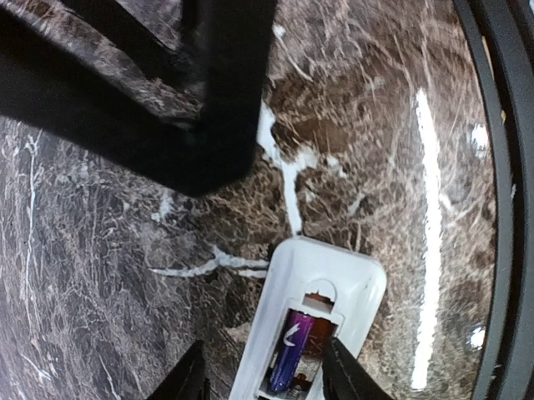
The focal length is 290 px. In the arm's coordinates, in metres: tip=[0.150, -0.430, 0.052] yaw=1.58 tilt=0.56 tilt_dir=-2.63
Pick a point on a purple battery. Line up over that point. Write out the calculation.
Purple battery: at (299, 324)
Where the gripper would land: (280, 332)
Error right in the picture ≈ 0.007 m
Error up in the picture ≈ 0.004 m
Picture right, in the arm's axes = (cos(yaw), sin(yaw)) = (cos(1.58), sin(1.58)) = (-0.009, 1.000)
Picture up, in the arm's axes = (-sin(yaw), cos(yaw)) = (-1.000, -0.009)
Move = error right × picture right + error up × picture up = 0.007 × (-0.009, 1.000) + 0.004 × (-1.000, -0.009) = (-0.004, 0.007) m
Goal = tip + move = (0.150, -0.430) + (-0.004, 0.007) = (0.146, -0.423) m
Length of the move = √((-0.004)² + 0.007²) = 0.008 m
Already lined up (within 0.02 m)? 0.008 < 0.02, so yes
